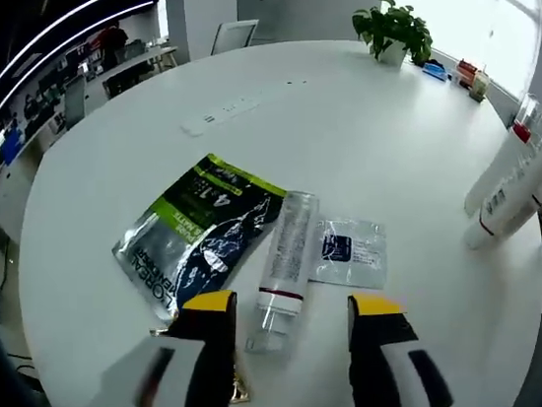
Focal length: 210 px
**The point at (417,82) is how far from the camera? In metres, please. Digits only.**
0.504

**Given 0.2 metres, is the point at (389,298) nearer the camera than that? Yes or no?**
yes

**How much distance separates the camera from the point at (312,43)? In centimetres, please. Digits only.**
84.6

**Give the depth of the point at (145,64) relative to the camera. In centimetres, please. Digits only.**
200.5

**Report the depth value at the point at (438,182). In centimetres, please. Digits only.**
20.1

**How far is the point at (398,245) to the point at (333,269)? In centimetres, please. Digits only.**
6.7

